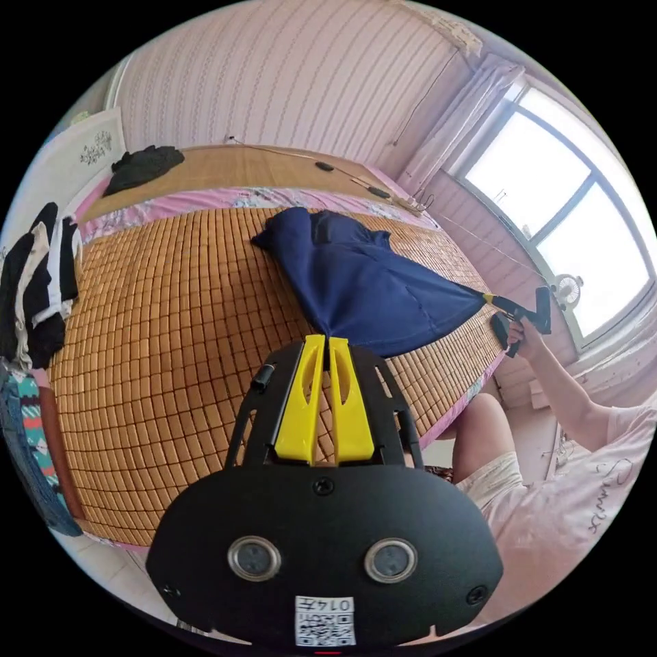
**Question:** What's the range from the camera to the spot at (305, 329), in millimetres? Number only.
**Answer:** 413

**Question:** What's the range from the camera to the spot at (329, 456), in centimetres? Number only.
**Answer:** 30.2

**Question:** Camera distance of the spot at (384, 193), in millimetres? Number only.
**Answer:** 1052

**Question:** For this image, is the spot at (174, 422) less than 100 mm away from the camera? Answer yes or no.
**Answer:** no

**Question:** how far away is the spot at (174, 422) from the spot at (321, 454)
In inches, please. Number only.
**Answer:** 10.4

